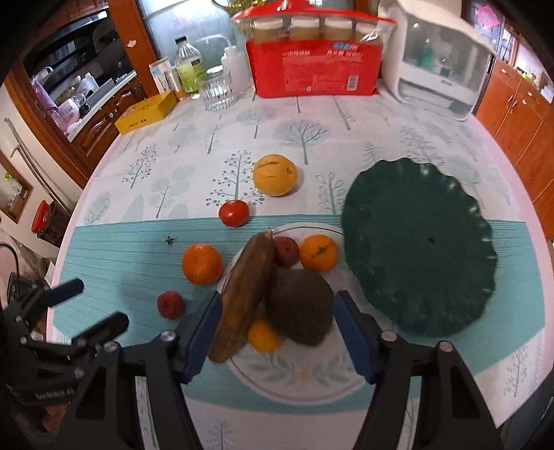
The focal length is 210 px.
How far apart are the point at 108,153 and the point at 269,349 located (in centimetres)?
62.6

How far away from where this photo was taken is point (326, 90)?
379 millimetres

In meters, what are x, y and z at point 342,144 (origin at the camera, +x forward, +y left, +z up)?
(0.311, -0.106, 0.153)

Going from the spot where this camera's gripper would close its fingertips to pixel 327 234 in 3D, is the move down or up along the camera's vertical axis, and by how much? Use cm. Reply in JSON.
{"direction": "up", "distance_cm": 4.1}

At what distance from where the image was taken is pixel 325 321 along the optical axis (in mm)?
166

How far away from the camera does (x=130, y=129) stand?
1.450 ft

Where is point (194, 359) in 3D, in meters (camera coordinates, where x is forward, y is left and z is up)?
(0.071, 0.034, -0.049)

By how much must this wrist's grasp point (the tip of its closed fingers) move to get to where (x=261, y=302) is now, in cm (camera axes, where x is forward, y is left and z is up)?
(5.1, 1.6, -2.0)

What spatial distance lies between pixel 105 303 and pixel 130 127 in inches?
19.47

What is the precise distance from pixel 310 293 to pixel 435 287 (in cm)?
15.9

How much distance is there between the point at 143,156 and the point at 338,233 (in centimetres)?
42.3

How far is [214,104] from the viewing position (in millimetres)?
397

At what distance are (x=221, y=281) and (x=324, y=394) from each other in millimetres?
169

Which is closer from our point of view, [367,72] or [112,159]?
[367,72]

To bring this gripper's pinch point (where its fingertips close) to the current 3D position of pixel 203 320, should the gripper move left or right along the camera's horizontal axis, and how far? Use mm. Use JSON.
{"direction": "left", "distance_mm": 35}

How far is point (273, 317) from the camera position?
0.555ft

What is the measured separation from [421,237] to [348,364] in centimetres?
17.3

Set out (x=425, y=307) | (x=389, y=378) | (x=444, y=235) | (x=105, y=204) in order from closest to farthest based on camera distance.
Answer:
(x=389, y=378) → (x=425, y=307) → (x=444, y=235) → (x=105, y=204)

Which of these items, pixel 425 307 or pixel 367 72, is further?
pixel 367 72

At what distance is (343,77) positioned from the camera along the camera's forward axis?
13.46 inches

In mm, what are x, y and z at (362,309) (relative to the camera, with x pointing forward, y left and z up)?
(202, -90, -76)

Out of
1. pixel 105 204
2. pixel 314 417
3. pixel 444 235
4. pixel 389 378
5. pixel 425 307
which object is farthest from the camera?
pixel 105 204

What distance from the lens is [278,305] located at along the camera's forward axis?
0.542 ft

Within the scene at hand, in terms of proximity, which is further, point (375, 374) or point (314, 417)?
point (314, 417)

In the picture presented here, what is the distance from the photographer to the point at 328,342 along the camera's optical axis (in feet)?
0.627

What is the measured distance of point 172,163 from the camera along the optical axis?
336mm

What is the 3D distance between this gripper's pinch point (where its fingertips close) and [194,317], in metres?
0.057
